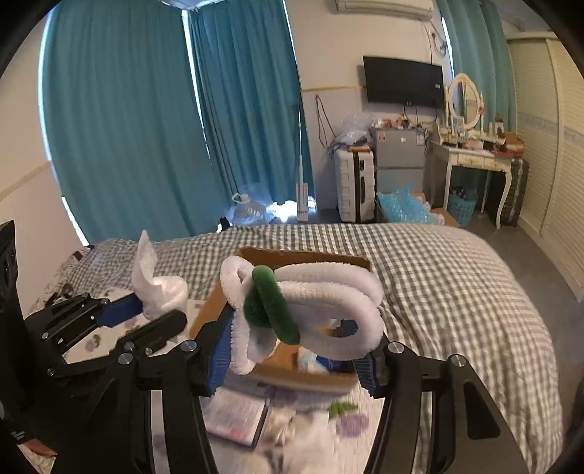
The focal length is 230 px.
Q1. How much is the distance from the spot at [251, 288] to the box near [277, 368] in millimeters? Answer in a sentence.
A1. distance from the spot at [251, 288] to the box near [277, 368] is roughly 156mm

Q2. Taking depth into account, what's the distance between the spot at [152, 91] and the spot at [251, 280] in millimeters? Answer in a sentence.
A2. In the real scene, the spot at [152, 91] and the spot at [251, 280] are separated by 1709mm, point to point.

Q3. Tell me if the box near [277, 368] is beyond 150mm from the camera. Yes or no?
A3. yes

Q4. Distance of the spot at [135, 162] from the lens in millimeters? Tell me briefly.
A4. The spot at [135, 162] lies at roughly 1061mm from the camera.

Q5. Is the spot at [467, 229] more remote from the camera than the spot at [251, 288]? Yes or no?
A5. yes

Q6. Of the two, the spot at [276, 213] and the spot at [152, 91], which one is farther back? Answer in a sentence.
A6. Depth comparison of the spot at [276, 213] and the spot at [152, 91]: the farther is the spot at [276, 213].

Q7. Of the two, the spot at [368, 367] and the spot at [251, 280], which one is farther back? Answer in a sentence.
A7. Out of the spot at [368, 367] and the spot at [251, 280], the one further from the camera is the spot at [251, 280].

